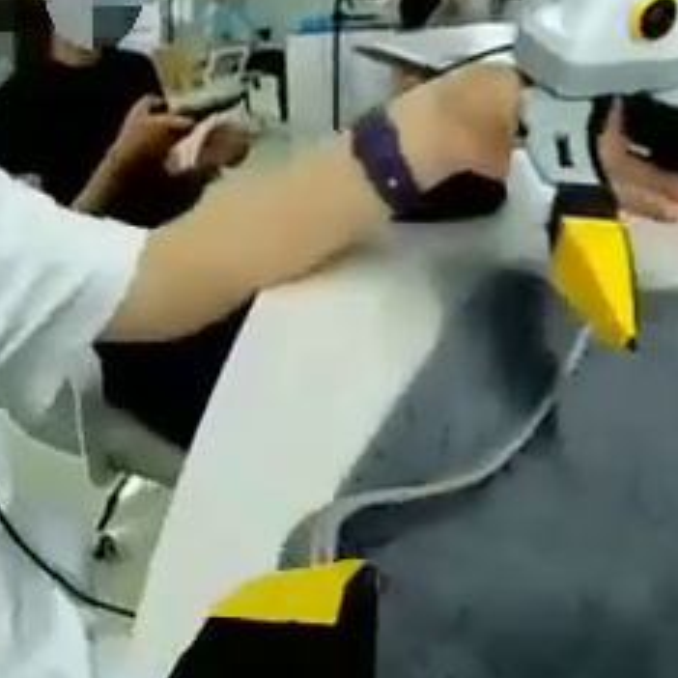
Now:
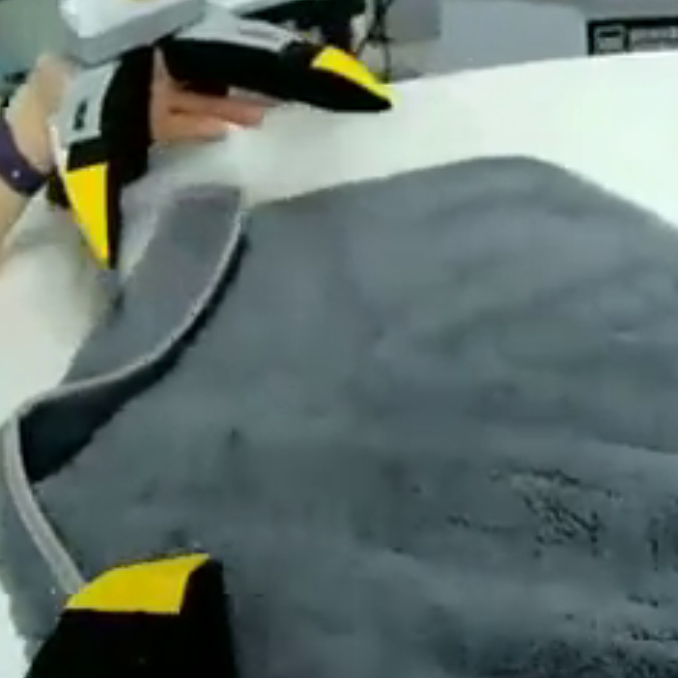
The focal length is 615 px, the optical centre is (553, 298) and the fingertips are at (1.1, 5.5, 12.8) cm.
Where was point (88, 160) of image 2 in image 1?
[581, 210]
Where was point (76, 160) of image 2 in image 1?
[564, 205]
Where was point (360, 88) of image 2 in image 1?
out of view
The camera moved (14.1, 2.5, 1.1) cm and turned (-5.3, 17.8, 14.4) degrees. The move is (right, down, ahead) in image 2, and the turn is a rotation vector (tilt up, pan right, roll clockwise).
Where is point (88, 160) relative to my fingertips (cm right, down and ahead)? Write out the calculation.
In image 1: (581, 210)
Lens distortion: too large to triangulate
Depth ≈ 20.7 cm
Right of the camera ≈ -20.4 cm
Down from the camera ≈ -6.1 cm
Offset = (right, down, depth) - fingertips = (-20.4, -6.1, 20.7) - (1.1, 5.5, 12.8) = (-21.5, -11.6, 7.9) cm
Between the fingers? no
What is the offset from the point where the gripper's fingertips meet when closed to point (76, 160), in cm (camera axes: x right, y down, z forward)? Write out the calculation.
In image 1: (564, 205)
Lens distortion: too large to triangulate
Depth ≈ 20.6 cm
Right of the camera ≈ -21.1 cm
Down from the camera ≈ -6.1 cm
Offset = (right, down, depth) - fingertips = (-21.1, -6.1, 20.6) - (1.1, 5.5, 12.8) = (-22.2, -11.6, 7.8) cm
Between the fingers? no
